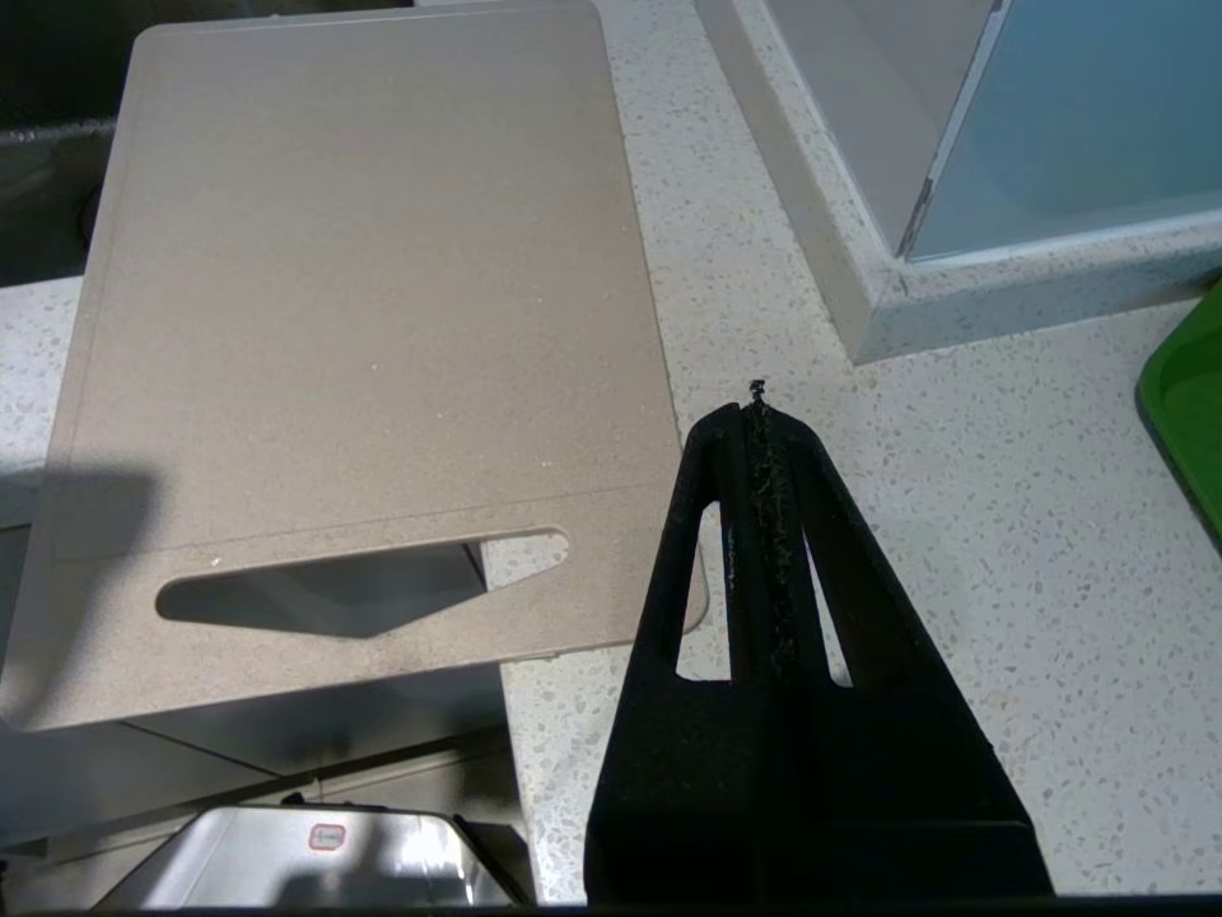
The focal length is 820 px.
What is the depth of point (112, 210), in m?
0.386
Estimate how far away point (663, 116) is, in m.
0.423
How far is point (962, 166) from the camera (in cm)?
28.6
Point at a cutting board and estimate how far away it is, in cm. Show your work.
Location: (367, 380)
Edge pixels: (64, 379), (658, 339)
Span in the image = sqrt((658 - 64)^2 + (379 - 339)^2) = 595 px
Physical span ≈ 25.0 cm
Distance = focal length * physical span / span in the image = 820 * 25.0 / 595 = 34.5 cm
